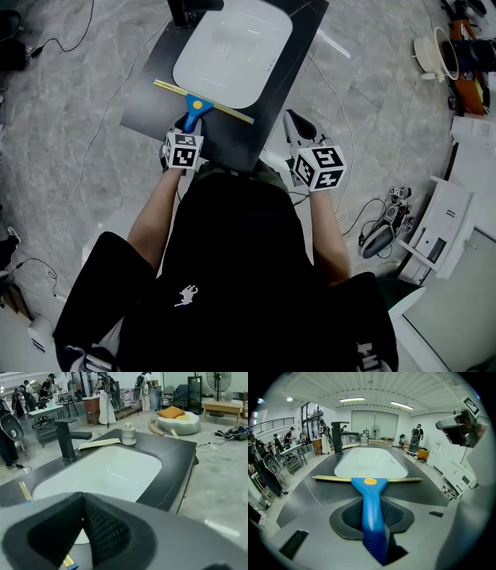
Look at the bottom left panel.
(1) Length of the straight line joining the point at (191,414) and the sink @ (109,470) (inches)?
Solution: roughly 113.5 inches
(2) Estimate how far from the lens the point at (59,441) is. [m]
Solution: roughly 0.462 meters
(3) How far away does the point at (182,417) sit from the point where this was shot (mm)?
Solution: roughly 2471 millimeters
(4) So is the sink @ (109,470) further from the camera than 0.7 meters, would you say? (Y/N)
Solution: N
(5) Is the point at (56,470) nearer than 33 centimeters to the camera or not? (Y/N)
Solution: N
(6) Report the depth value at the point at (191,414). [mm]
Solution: roughly 2623 millimeters
